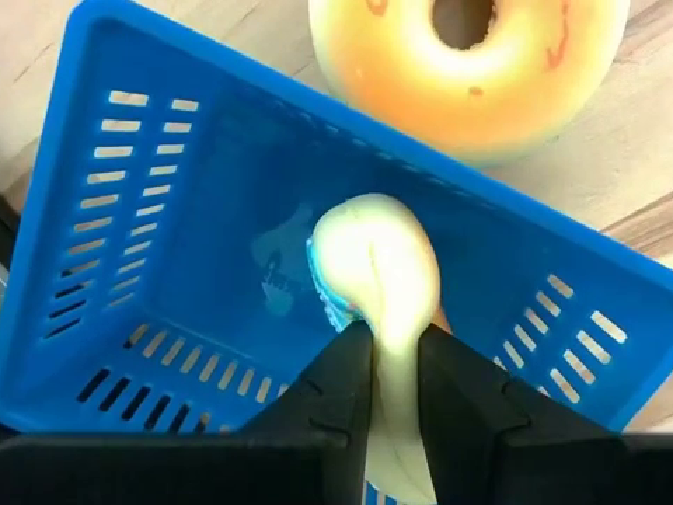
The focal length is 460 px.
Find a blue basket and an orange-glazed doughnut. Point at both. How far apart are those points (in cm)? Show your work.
Blue basket: pixel (122, 211), depth ≈ 13.0 cm
Orange-glazed doughnut: pixel (471, 63), depth ≈ 11.3 cm
Offset across the image ≈ 10.2 cm
Depth offset = 13.0 − 11.3 = 1.7 cm
Total distance = √(offset across the image² + depth offset²) = √(10.2² + 1.7²) = 10.3 cm
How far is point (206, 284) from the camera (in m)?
0.169
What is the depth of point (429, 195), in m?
0.152
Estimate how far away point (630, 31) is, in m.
0.135
